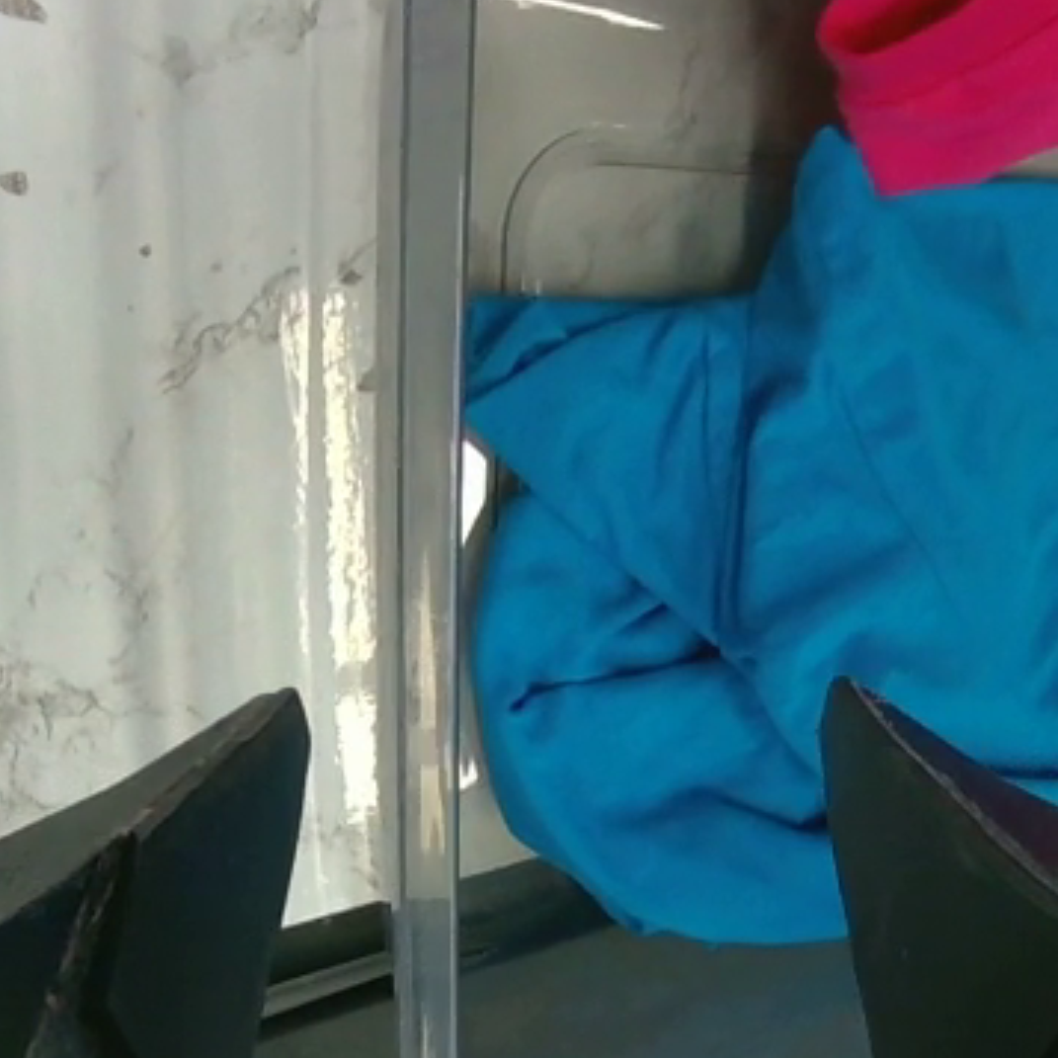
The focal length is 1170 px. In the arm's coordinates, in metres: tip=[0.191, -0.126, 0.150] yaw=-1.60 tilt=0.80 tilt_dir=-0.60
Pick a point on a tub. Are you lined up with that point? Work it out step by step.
Tub: pixel (413, 594)
Spot straight below the gripper: (398, 610)
Error right in the image: about 0.003 m
Error up in the image: about 0.002 m
Image right, in the arm's axes = (cos(yaw), sin(yaw)) = (cos(-1.60), sin(-1.60)) = (-0.029, -1.000)
Image up, in the arm's axes = (-sin(yaw), cos(yaw)) = (1.000, -0.029)
Move = error right * image right + error up * image up = 0.003 * (-0.029, -1.000) + 0.002 * (1.000, -0.029) = (0.002, -0.003) m
Goal = tip + move = (0.191, -0.126) + (0.002, -0.003) = (0.193, -0.129) m
Length of the move = sqrt(0.002^2 + (-0.003)^2) = 0.004 m
Lined up (within 0.02 m)? 0.004 < 0.02, so yes
